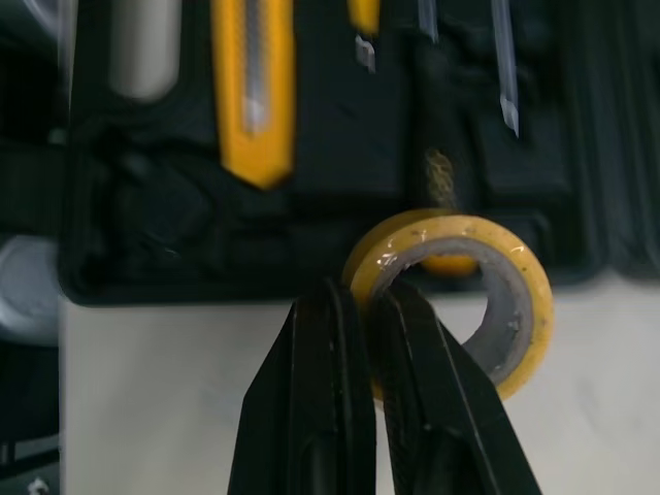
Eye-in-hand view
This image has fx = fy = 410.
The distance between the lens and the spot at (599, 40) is 0.14 m.
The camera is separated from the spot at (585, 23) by 0.14 m.
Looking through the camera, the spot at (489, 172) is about 0.14 m away.
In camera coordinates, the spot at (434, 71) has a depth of 0.15 m.
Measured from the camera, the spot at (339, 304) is 0.08 m away.
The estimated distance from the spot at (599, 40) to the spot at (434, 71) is 0.06 m.
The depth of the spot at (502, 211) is 0.14 m.
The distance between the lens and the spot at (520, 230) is 0.14 m.
